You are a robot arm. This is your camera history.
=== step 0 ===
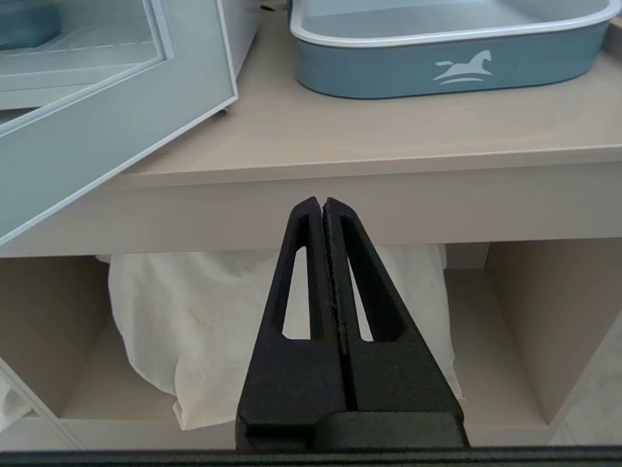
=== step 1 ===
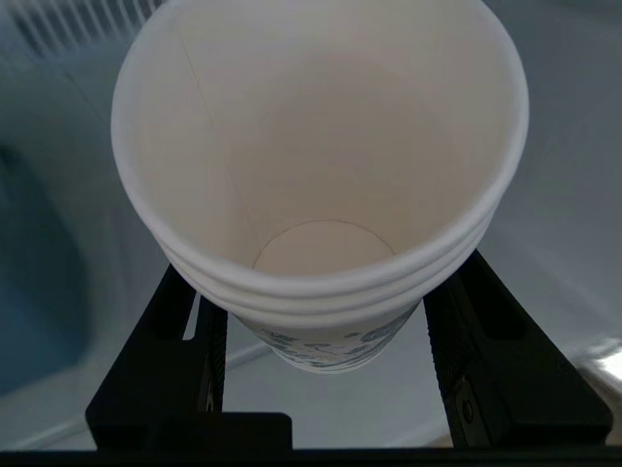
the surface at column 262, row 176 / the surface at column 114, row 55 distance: 158 mm
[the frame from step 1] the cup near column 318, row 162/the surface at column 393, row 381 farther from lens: The surface at column 393, row 381
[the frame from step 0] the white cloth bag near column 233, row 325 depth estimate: 641 mm
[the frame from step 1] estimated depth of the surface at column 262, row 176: 137 mm
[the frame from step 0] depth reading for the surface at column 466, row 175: 364 mm
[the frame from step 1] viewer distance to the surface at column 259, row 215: 151 mm
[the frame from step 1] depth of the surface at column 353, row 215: 154 mm
